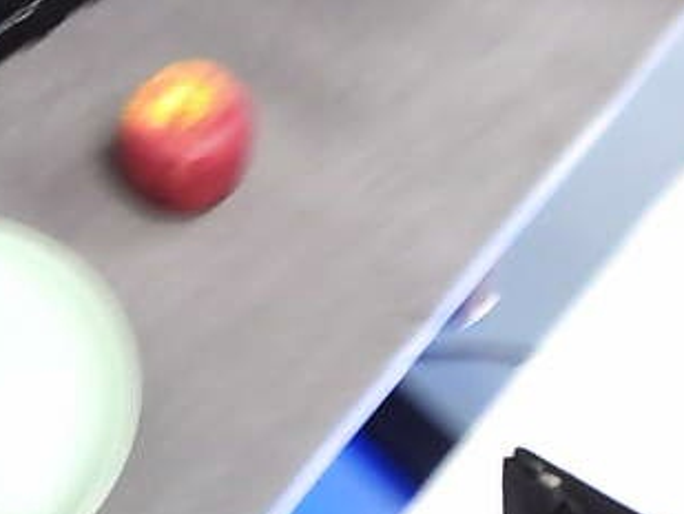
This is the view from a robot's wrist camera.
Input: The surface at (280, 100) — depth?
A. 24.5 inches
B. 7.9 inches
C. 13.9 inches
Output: A.
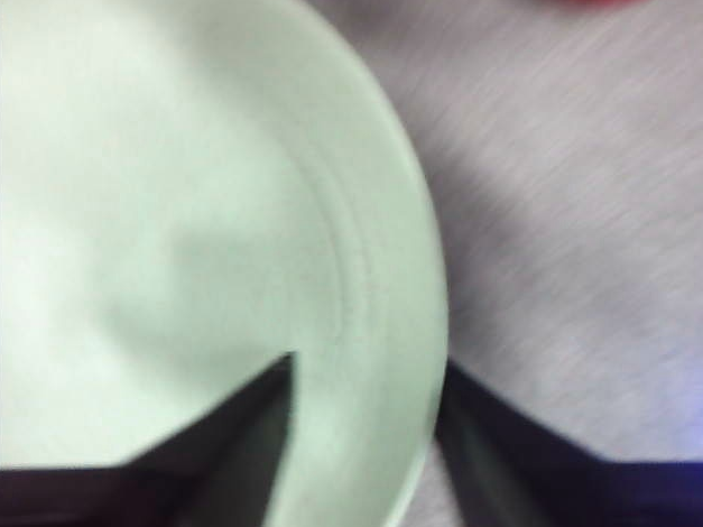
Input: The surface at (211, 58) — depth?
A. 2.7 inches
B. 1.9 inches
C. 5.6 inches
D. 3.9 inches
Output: C.
